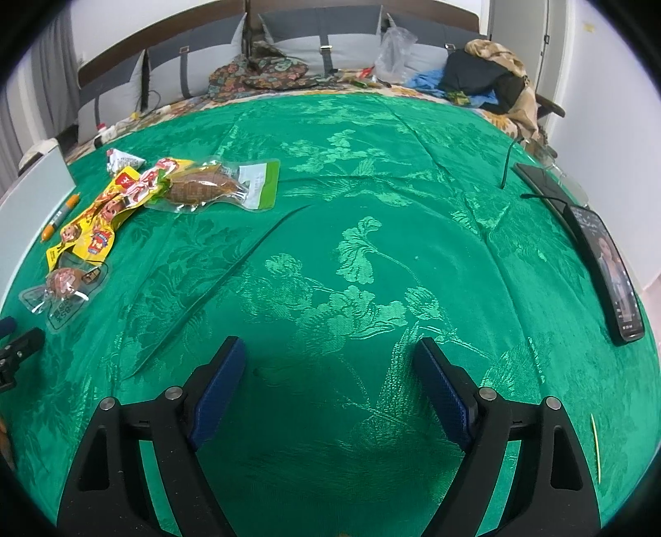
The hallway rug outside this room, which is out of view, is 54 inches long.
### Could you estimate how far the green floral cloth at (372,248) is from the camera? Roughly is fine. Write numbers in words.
sixteen centimetres

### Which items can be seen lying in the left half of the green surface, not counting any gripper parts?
Yellow wrappers, clear packets with brown contents, an orange-and-grey stick-shaped item, a small silvery wrapper

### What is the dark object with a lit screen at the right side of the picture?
A smartphone

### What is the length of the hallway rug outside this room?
The hallway rug is 54 inches long.

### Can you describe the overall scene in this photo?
A shiny green cloth with a floral pattern covers a surface, with snack-like packets on the left and a phone on the right. Grey cushions and a pile of clothes or fabric sit in the background. Two dark gripper fingers with blue pads reach in from the bottom.

